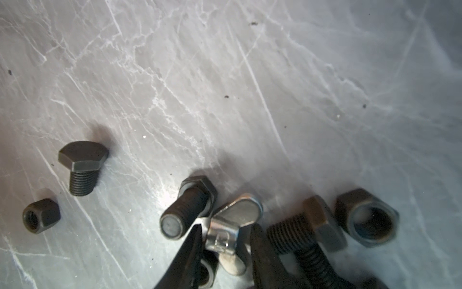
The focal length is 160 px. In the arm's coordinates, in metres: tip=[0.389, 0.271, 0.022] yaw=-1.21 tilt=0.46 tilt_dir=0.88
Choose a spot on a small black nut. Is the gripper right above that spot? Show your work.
Small black nut: pixel (41, 215)
Going straight down, the gripper lands at: (224, 233)
Gap right in the image: about -0.142 m
Gap up in the image: about -0.004 m
Image right, in the arm's axes = (cos(yaw), sin(yaw)) = (cos(-1.21), sin(-1.21)) = (0.353, -0.936)
Image up, in the arm's axes = (-sin(yaw), cos(yaw)) = (0.936, 0.353)
Move = gap right * image right + gap up * image up = -0.142 * (0.353, -0.936) + (-0.004) * (0.936, 0.353) = (-0.054, 0.132) m
New position = tip + move = (0.389, 0.271) + (-0.054, 0.132) = (0.335, 0.403) m
Length of the move = sqrt((-0.054)^2 + 0.132^2) = 0.143 m
Lined up (within 0.02 m)? 0.143 >= 0.02, so no
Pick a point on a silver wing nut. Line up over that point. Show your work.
Silver wing nut: pixel (237, 212)
Going straight down, the gripper lands at: (224, 233)
Gap right in the image: about 0.008 m
Gap up in the image: about 0.013 m
Image right, in the arm's axes = (cos(yaw), sin(yaw)) = (cos(-1.21), sin(-1.21)) = (0.353, -0.936)
Image up, in the arm's axes = (-sin(yaw), cos(yaw)) = (0.936, 0.353)
Move = gap right * image right + gap up * image up = 0.008 * (0.353, -0.936) + 0.013 * (0.936, 0.353) = (0.015, -0.003) m
New position = tip + move = (0.389, 0.271) + (0.015, -0.003) = (0.404, 0.268) m
Length of the move = sqrt(0.015^2 + (-0.003)^2) = 0.015 m
Already lined up (within 0.02 m)? 0.015 < 0.02, so yes
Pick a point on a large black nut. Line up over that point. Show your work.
Large black nut: pixel (367, 220)
Going straight down, the gripper lands at: (224, 233)
Gap right in the image: about 0.073 m
Gap up in the image: about 0.014 m
Image right, in the arm's axes = (cos(yaw), sin(yaw)) = (cos(-1.21), sin(-1.21)) = (0.353, -0.936)
Image up, in the arm's axes = (-sin(yaw), cos(yaw)) = (0.936, 0.353)
Move = gap right * image right + gap up * image up = 0.073 * (0.353, -0.936) + 0.014 * (0.936, 0.353) = (0.039, -0.063) m
New position = tip + move = (0.389, 0.271) + (0.039, -0.063) = (0.428, 0.208) m
Length of the move = sqrt(0.039^2 + (-0.063)^2) = 0.074 m
Already lined up (within 0.02 m)? 0.074 >= 0.02, so no
